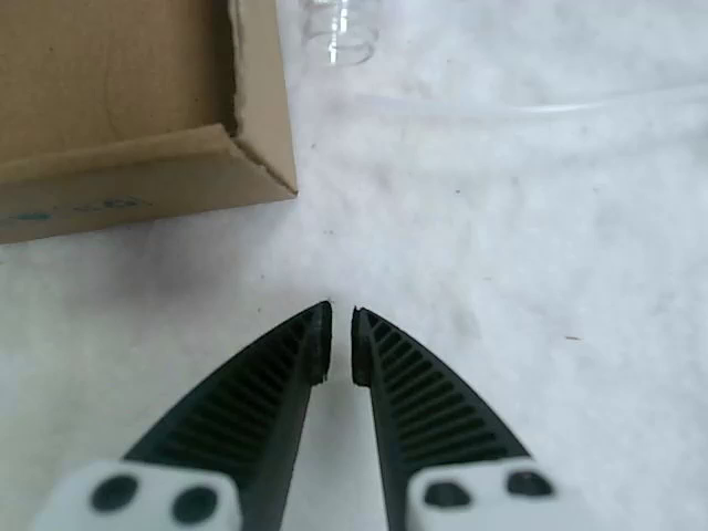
From the lens, point (53, 407) is about 17.5 centimeters away.
Looking through the camera, point (637, 355) is about 15.3 centimeters away.
From the viewpoint of this photo, point (61, 21) is 16.3 centimeters away.
The distance between the lens and point (401, 128) is 16.6 centimeters.
The z-distance from the camera to point (604, 438) is 15.1 centimeters.
In camera coordinates, point (51, 219) has a depth of 14.7 centimeters.
In this image, the depth of point (354, 250) is roughly 16.5 centimeters.
